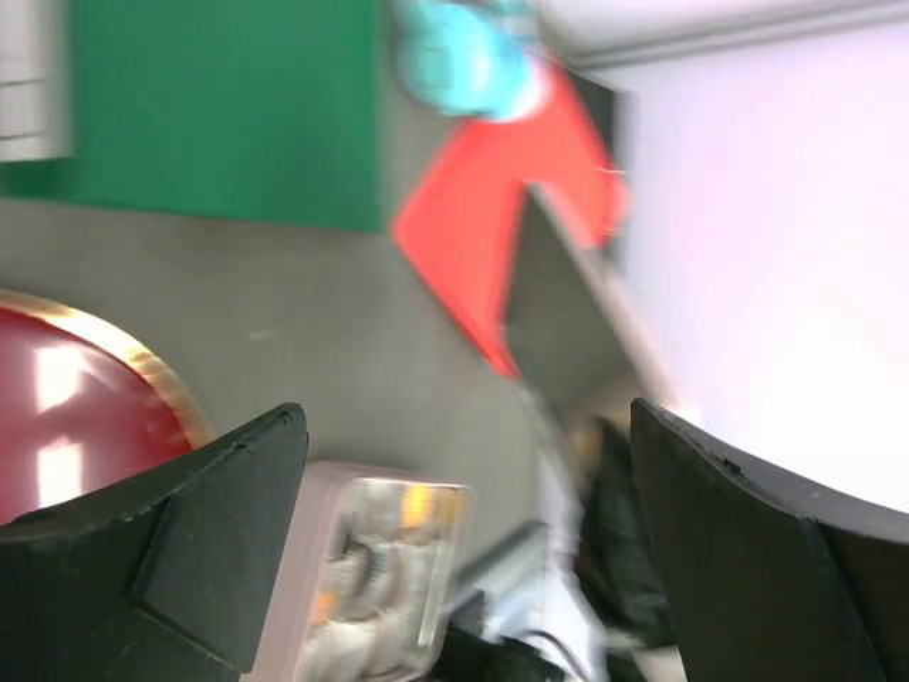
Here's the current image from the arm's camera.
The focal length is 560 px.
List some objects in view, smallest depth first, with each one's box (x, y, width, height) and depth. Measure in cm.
1. red plate with gold rim: [0, 290, 212, 234]; 30.6 cm
2. green mat: [1, 0, 382, 232]; 33.3 cm
3. light blue toy: [395, 0, 148, 122]; 47.0 cm
4. red sheet: [392, 67, 234, 308]; 58.6 cm

